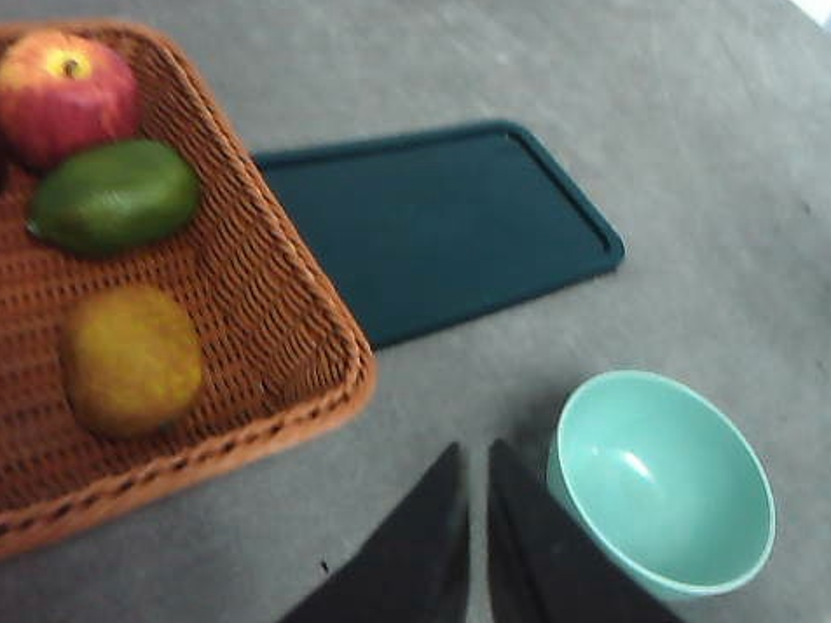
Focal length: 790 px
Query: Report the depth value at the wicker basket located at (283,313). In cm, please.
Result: Estimated at 39.7 centimetres.
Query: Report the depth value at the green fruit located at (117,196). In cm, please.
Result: Estimated at 39.2 centimetres.
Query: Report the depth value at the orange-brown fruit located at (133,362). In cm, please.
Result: Estimated at 33.8 centimetres.
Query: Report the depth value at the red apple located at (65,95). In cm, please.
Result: Estimated at 39.9 centimetres.
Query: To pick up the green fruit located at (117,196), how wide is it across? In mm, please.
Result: I'd put it at 52 millimetres.
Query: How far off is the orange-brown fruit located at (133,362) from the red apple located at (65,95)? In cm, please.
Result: approx 15.3 centimetres
